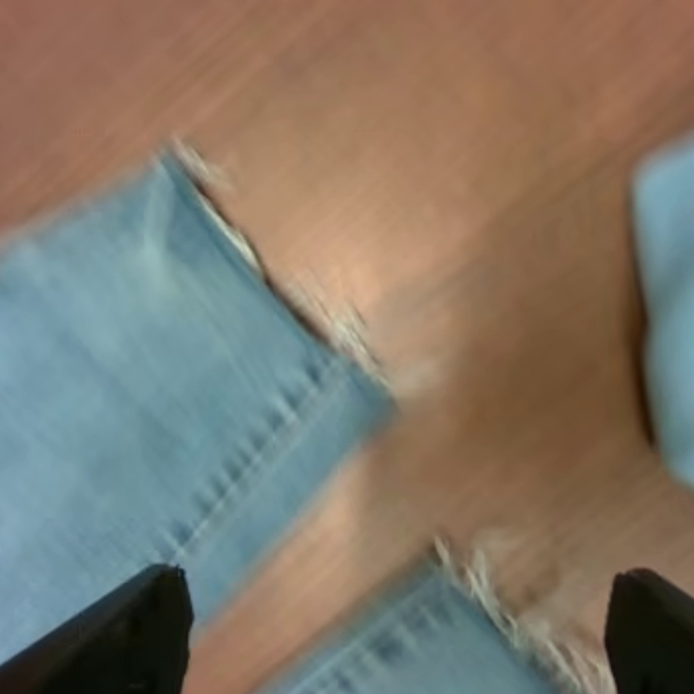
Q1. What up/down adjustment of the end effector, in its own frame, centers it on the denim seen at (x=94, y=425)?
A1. 49mm down

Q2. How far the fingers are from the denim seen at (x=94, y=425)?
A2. 180mm

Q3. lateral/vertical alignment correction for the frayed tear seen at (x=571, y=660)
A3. 61mm right; 119mm down

